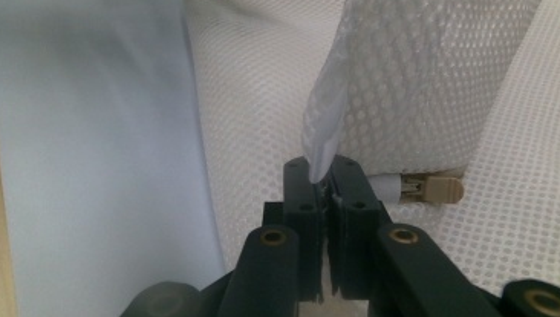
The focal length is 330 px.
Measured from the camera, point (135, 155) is 7.0 inches away.
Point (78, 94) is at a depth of 8.0 inches.
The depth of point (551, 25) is 9.4 inches.
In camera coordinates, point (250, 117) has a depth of 6.7 inches.
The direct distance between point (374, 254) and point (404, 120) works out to 2.5 inches.
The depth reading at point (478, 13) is 3.9 inches.
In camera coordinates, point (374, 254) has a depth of 2.7 inches.
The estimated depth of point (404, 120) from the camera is 4.5 inches.
